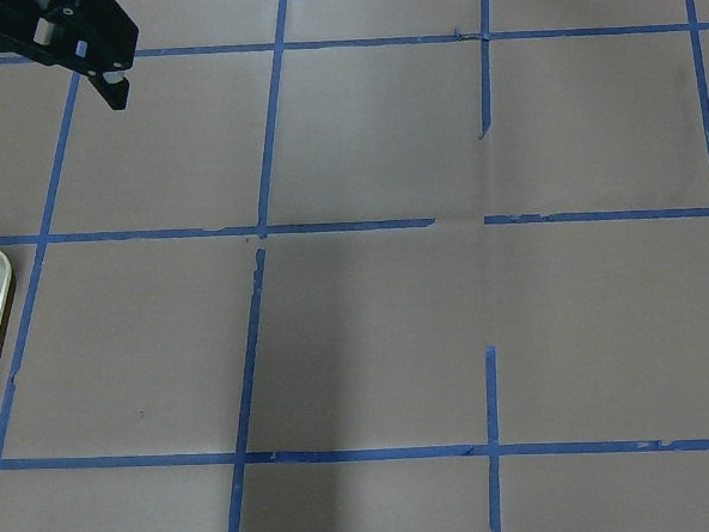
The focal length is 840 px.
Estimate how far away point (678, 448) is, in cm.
77.7
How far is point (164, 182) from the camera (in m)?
0.93
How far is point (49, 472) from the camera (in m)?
0.80
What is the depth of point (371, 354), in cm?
83.0
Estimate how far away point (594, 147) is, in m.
0.91
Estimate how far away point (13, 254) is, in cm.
89.4
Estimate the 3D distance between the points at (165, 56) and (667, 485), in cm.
73.7
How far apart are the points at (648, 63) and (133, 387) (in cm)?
65.1
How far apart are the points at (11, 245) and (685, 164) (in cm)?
73.3
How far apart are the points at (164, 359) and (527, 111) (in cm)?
46.6
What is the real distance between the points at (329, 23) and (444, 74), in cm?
16.0
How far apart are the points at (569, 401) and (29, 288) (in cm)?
57.3
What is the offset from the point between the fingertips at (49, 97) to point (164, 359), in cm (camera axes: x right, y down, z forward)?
-3.8, 21.2, 30.4
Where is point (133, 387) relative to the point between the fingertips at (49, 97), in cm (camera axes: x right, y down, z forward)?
-6.6, 24.0, 29.7
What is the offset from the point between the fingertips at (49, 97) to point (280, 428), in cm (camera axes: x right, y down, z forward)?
8.5, 27.4, 27.3
